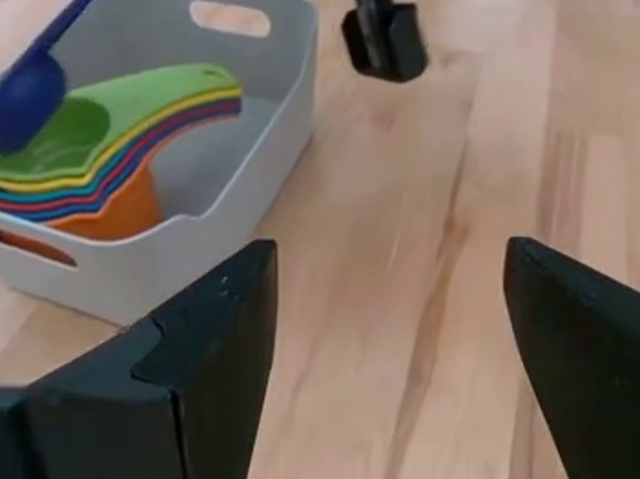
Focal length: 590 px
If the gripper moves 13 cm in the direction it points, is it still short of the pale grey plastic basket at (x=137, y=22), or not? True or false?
true
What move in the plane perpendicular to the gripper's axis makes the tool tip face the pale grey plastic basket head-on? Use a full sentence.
The alignment correction needed for the pale grey plastic basket in the end effector's frame is 13.8 cm left and 1.7 cm up.
